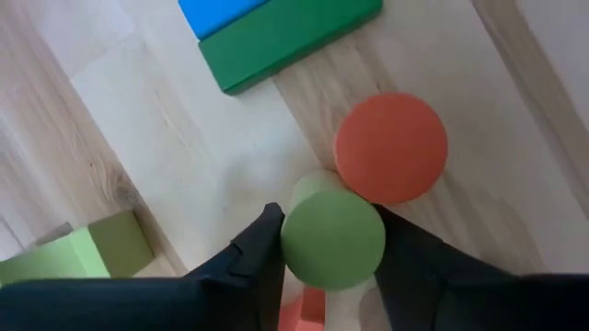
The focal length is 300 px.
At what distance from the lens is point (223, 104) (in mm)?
142

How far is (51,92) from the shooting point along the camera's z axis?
14.9 centimetres

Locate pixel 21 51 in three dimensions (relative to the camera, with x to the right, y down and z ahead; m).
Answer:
(-0.138, -0.059, 0.148)

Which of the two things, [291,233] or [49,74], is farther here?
[49,74]

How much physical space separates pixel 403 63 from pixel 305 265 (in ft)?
0.323

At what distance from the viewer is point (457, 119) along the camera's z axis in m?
0.133

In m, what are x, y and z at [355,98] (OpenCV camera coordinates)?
(0.027, -0.032, 0.136)

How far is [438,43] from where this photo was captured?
13.0 cm

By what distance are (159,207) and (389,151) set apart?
12.2 centimetres

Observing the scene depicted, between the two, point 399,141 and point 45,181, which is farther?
point 45,181

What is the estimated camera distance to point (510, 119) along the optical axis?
130 mm

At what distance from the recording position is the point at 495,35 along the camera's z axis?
5.00 inches

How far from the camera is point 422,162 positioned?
76 millimetres

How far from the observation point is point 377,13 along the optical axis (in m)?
0.121

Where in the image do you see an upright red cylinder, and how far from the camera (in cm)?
(391, 146), 7.7 cm

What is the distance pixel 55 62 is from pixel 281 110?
11.6 centimetres

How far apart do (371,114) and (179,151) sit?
0.104m

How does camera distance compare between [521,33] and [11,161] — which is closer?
[521,33]

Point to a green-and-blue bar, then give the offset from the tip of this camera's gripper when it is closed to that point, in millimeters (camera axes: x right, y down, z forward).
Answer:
(275, 33), offset (-19, -75, 13)
